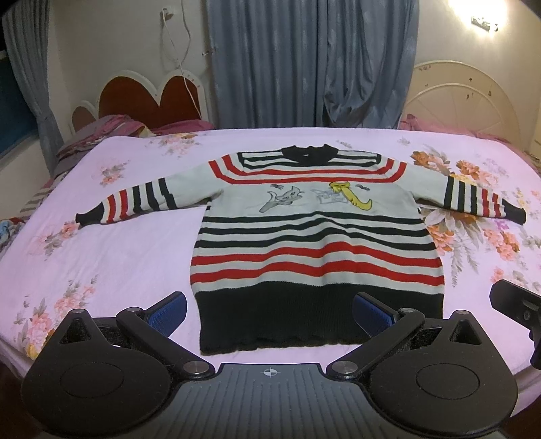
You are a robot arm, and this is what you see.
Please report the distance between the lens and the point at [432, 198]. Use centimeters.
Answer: Looks like 47.2 cm.
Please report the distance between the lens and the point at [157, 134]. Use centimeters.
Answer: Looks like 169.7 cm.
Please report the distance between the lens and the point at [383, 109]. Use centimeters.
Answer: Looks like 150.4 cm.
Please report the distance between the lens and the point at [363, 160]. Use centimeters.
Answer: Looks like 61.5 cm.
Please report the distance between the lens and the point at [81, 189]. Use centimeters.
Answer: Looks like 59.7 cm.
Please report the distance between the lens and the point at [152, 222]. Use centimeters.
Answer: Looks like 47.8 cm.
